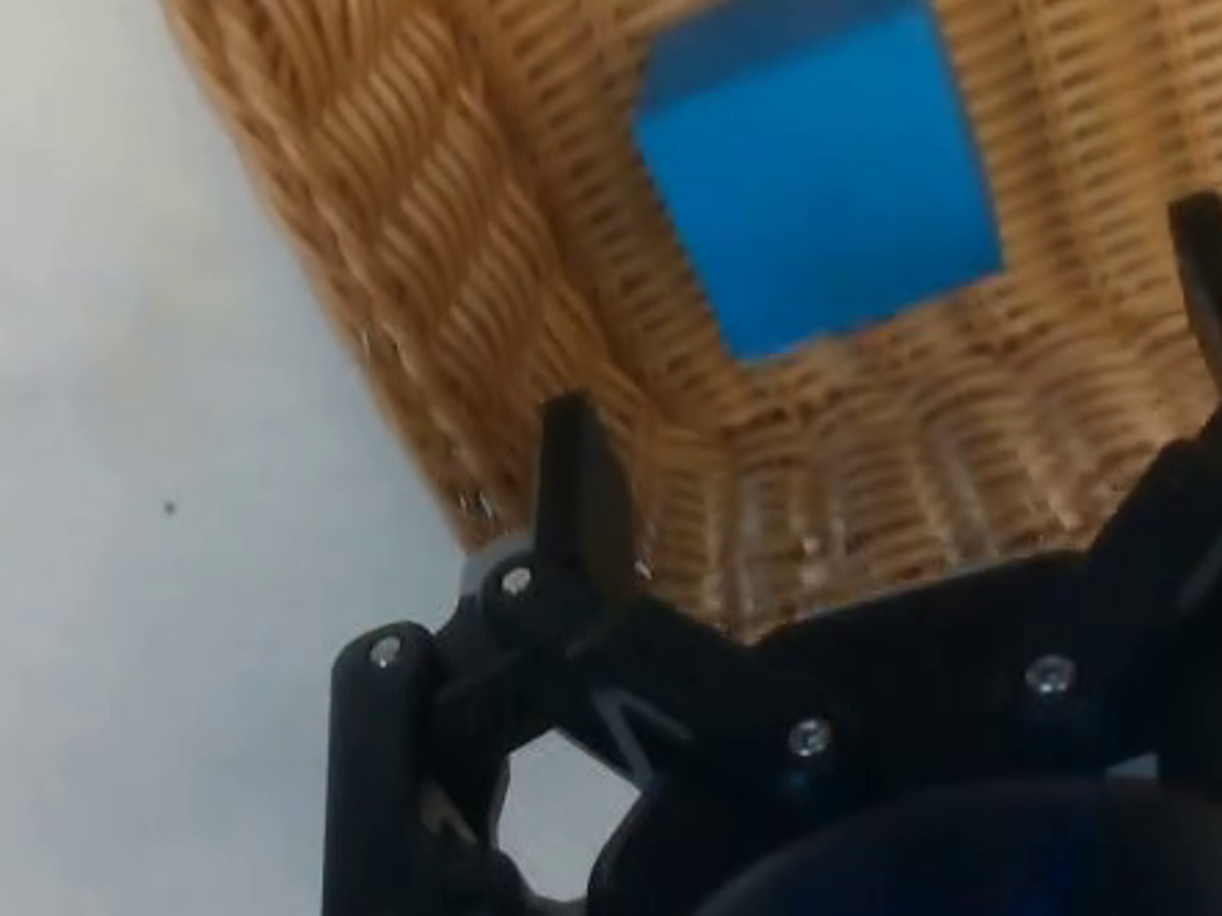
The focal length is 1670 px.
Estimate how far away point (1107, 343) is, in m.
0.35
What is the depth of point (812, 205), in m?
0.28
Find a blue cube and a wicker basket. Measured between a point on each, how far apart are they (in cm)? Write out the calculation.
Blue cube: pixel (817, 147), depth ≈ 27.1 cm
Wicker basket: pixel (428, 340), depth ≈ 30.9 cm
Gap in the image plane ≈ 7.3 cm
Depth gap = 30.9 − 27.1 = 3.8 cm
Straight-line distance = √(gap in the image plane² + depth gap²) = √(7.3² + 3.8²) = 8.2 cm
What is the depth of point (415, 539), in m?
0.41
